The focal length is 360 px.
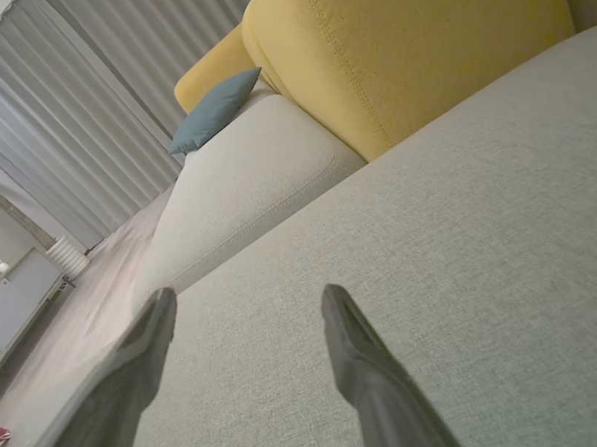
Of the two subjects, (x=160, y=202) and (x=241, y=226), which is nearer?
(x=241, y=226)

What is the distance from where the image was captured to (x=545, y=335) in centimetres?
18.8

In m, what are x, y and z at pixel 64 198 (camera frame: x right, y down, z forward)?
(-2.592, -0.295, 3.746)

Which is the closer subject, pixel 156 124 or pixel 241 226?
pixel 241 226

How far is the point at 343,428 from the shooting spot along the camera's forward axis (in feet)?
0.652

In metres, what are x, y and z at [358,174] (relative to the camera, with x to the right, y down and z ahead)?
(0.070, -0.058, 0.468)

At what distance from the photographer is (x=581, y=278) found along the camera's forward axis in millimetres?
201

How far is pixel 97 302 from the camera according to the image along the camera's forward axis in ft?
7.128

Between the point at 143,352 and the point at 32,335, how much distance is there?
11.131 feet

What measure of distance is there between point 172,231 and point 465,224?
678 millimetres

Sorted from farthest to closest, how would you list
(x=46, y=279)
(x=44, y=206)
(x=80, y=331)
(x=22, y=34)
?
(x=44, y=206) > (x=22, y=34) > (x=46, y=279) > (x=80, y=331)

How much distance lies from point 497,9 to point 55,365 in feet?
7.372

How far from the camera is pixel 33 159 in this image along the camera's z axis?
352.6 cm

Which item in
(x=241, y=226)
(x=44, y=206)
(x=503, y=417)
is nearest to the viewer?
(x=503, y=417)

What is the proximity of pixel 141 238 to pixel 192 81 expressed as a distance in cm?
125.7

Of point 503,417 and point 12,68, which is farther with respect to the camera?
point 12,68

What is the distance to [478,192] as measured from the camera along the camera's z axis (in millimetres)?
295

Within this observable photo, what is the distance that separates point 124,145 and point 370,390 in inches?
161.27

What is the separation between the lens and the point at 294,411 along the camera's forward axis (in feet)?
0.730

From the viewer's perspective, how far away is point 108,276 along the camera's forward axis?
250.0 cm

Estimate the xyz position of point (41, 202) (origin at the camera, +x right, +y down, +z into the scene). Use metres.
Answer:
(-2.851, -0.259, 3.706)

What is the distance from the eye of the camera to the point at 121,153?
3672 mm

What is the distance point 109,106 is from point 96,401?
13.307ft
